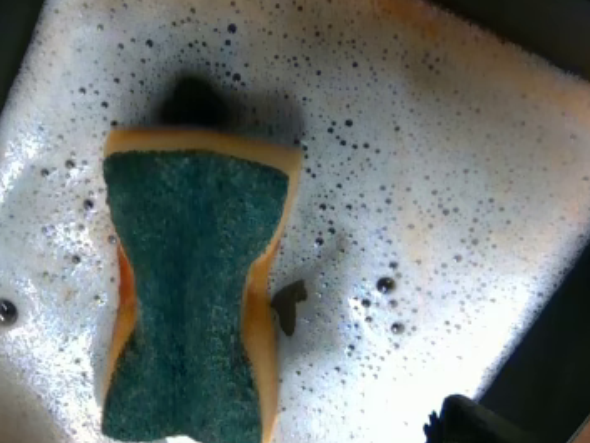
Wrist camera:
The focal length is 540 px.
depth reading for the sponge at (x=196, y=308): 14.2 centimetres
the surface at (x=492, y=213) depth (from camera): 17.4 centimetres
the surface at (x=420, y=356) camera range: 18.3 centimetres
the surface at (x=405, y=147) distance from the sponge at (x=196, y=308): 7.8 centimetres
depth of the surface at (x=425, y=433): 18.8 centimetres
the surface at (x=405, y=147) depth: 16.8 centimetres
nearest to cam (the surface at (x=178, y=234)|the surface at (x=283, y=301)): the surface at (x=178, y=234)
the surface at (x=528, y=300) range from camera: 18.0 centimetres
